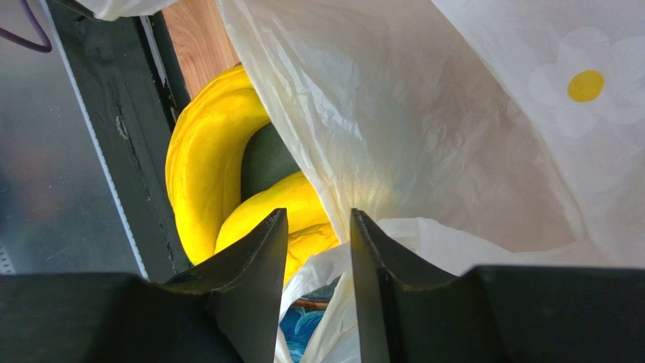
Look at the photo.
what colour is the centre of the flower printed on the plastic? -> yellow
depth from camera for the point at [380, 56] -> I'd say 21.5 cm.
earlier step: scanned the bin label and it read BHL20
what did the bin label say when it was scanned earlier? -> the bin label read BHL20.
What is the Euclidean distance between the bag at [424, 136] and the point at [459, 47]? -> They're about 6.2 cm apart.
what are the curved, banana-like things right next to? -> a white plastic bag
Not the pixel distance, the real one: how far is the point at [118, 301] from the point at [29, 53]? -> That's roughly 53.5 cm.
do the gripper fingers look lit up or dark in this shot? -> dark, almost black
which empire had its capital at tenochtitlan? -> the aztec empire
